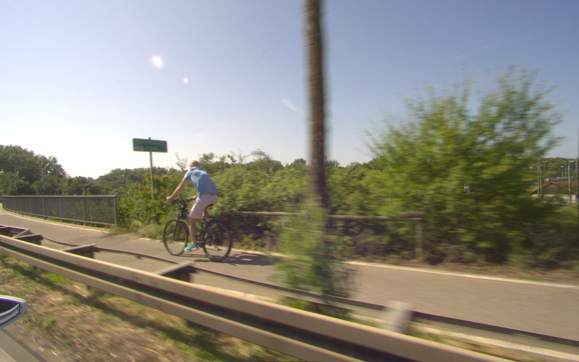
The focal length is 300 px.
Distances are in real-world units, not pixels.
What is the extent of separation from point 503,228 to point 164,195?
7.77 metres

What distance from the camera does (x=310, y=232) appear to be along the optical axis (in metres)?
5.69

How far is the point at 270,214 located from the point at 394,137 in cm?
286

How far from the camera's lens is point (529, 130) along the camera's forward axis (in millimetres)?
4712

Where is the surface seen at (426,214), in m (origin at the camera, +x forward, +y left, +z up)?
(4.85, -2.24, -0.44)

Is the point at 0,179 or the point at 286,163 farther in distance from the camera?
the point at 0,179

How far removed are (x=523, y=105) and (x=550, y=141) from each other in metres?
0.87

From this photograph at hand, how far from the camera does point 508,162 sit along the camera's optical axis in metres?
4.31

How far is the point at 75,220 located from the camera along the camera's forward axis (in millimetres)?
11213

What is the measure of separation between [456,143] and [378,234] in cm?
198

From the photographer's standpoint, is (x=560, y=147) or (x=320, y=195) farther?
(x=560, y=147)

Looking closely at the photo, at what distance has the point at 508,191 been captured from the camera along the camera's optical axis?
426 centimetres

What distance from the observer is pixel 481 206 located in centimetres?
483

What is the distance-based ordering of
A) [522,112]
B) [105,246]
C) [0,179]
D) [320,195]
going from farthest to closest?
[0,179]
[105,246]
[522,112]
[320,195]

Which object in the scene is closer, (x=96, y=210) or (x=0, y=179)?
(x=96, y=210)

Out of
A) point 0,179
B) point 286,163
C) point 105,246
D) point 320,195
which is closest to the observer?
point 320,195

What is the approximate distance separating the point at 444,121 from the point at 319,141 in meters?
3.37

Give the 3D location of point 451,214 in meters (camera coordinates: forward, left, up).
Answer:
(4.57, -2.50, -0.42)

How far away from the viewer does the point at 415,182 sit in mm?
4891

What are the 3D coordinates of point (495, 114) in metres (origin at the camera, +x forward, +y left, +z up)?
(4.62, -3.20, 1.08)

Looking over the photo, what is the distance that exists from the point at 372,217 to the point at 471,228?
1615mm

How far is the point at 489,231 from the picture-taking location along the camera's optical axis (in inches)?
176

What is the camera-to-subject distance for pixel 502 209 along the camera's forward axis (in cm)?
449
